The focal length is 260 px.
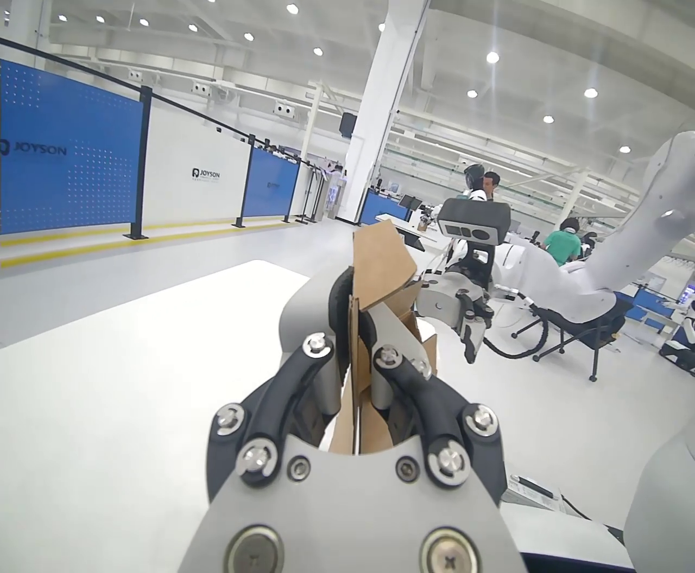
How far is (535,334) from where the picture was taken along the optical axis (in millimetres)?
2926

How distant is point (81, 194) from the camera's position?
5.423 ft

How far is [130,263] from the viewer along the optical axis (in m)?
1.739

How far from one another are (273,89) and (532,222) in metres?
6.337

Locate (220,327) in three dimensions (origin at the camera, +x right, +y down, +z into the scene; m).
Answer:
(-0.241, 0.074, 0.462)

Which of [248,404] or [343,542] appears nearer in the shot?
[343,542]

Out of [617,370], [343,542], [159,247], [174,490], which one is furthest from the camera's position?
[617,370]

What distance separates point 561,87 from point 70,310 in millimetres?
7161

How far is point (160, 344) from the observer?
14.94 inches

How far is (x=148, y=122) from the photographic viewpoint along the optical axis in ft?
6.049

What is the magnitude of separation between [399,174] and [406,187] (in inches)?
13.80

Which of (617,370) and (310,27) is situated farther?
(310,27)

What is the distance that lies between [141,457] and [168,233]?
2740mm

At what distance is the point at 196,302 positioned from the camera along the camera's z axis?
508 mm

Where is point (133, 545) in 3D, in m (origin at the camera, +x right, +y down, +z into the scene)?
(-0.172, 0.200, 0.179)

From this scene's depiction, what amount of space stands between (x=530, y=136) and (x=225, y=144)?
586.2cm

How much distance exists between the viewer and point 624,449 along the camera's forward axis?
4.797ft

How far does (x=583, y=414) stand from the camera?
1705 mm

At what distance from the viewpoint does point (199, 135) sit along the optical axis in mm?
2283

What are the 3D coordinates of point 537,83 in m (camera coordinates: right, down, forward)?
(3.383, -3.783, 4.507)

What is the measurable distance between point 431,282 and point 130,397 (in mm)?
380

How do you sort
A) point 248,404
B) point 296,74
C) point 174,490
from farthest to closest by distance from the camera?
point 296,74 > point 174,490 > point 248,404

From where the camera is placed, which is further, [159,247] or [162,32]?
[162,32]
